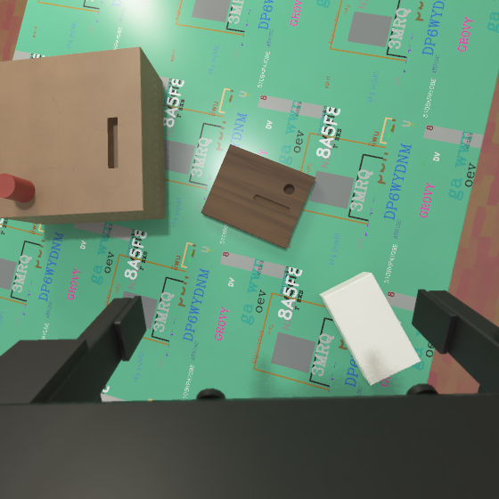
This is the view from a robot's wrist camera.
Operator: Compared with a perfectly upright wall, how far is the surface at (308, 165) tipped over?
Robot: 90 degrees.
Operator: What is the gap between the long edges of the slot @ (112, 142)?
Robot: 1.1 cm.
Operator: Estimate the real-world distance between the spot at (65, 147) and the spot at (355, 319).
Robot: 35.9 cm.
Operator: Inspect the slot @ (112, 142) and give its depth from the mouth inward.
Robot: 1.1 cm.
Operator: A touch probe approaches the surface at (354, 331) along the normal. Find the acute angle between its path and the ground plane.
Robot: 90 degrees.
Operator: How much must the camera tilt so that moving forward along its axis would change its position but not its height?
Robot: 84 degrees.
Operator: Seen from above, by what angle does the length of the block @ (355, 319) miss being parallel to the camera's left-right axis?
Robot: 62 degrees.
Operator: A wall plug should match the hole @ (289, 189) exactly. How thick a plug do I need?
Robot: 1.3 cm.
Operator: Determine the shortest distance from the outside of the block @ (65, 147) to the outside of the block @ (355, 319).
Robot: 20.7 cm.
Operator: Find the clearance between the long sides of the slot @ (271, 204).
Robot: 0.8 cm.
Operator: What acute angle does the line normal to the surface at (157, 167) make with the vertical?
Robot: 90 degrees.
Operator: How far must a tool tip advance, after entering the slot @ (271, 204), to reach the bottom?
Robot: 0.3 cm.
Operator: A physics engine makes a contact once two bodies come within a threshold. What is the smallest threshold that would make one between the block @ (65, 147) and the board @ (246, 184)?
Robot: 4.7 cm.
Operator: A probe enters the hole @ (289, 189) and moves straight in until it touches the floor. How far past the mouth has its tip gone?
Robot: 0.8 cm.
